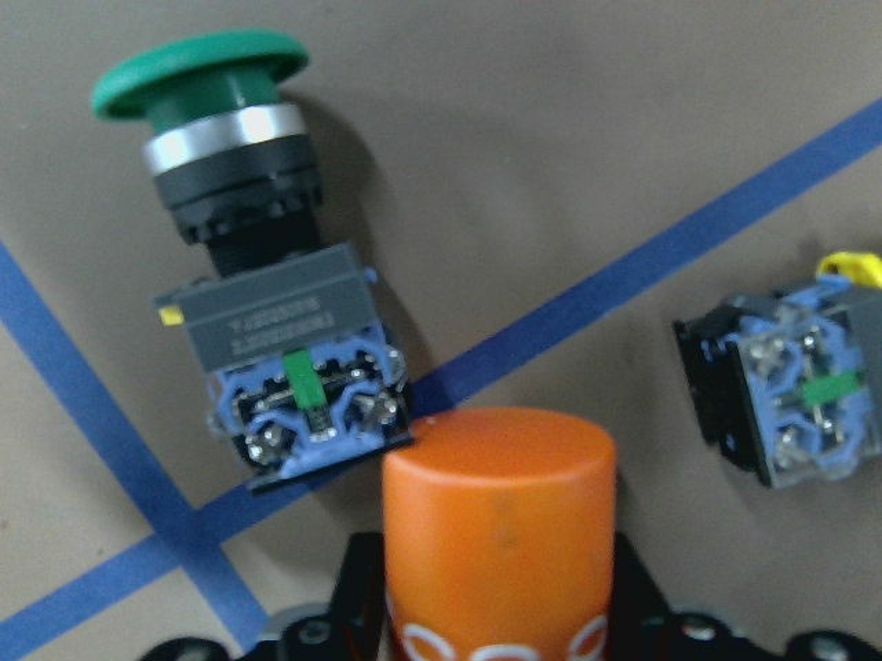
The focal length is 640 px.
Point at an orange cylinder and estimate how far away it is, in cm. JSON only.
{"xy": [499, 530], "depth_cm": 11.5}
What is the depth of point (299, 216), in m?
0.13
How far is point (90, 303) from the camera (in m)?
0.14
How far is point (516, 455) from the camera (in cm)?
12.5
